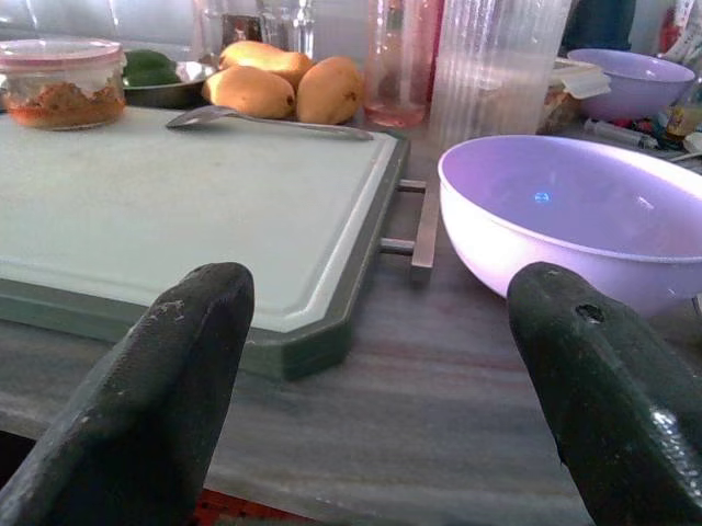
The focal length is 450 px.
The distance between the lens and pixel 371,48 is 469mm.
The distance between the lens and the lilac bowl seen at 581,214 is 258mm.
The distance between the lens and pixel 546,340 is 81mm.
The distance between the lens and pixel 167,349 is 64mm.
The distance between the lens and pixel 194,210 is 263mm.
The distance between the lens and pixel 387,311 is 224mm.
